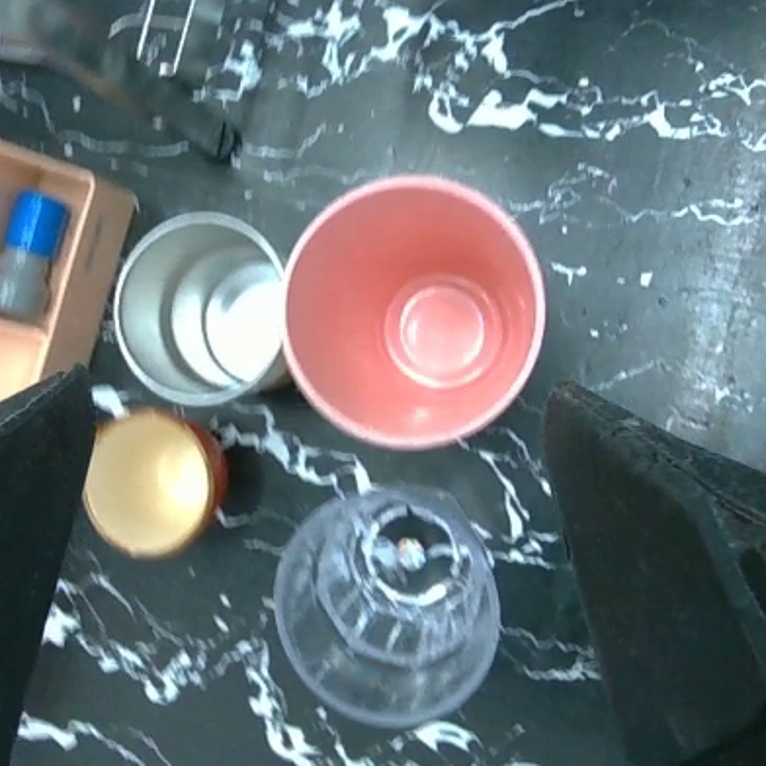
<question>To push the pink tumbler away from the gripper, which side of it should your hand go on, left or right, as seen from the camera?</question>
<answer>left</answer>
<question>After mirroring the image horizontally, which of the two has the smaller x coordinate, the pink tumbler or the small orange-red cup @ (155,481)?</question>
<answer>the pink tumbler</answer>
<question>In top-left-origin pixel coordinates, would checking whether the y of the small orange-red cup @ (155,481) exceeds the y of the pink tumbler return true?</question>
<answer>yes</answer>
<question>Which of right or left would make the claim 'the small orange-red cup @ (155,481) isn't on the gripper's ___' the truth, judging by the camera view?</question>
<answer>right</answer>
